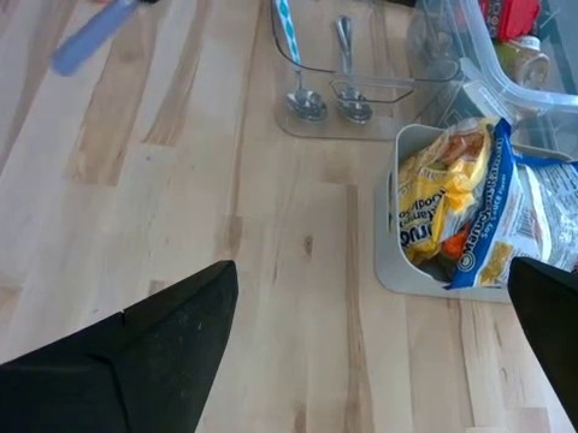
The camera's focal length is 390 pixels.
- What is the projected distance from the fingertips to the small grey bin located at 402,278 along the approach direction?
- ~0.19 m
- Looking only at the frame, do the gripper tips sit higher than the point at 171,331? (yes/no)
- yes
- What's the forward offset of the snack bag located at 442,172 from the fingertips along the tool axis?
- ~0.21 m
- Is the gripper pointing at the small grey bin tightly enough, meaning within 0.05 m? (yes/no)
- no
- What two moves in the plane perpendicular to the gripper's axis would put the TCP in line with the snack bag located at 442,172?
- 0.07 m to the right / 0.02 m down
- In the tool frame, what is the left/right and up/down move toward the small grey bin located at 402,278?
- 0.04 m to the right / 0.11 m down
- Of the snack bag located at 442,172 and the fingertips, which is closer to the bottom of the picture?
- the fingertips
